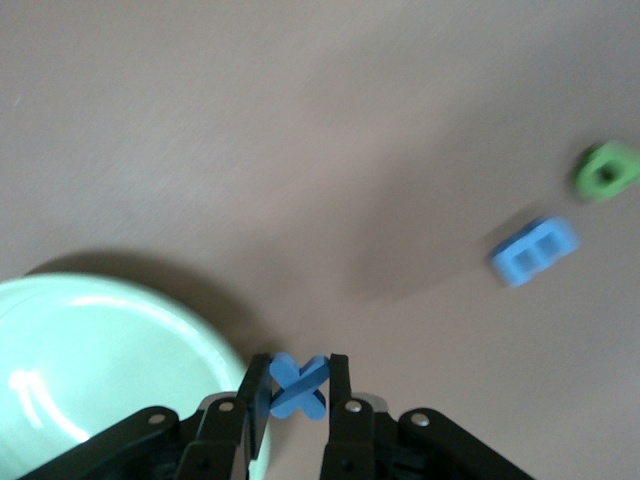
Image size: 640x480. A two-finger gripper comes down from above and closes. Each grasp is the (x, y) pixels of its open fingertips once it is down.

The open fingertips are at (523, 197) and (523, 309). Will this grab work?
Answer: No

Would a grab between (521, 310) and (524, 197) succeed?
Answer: No

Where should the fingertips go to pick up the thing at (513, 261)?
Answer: [[465, 281], [599, 219]]

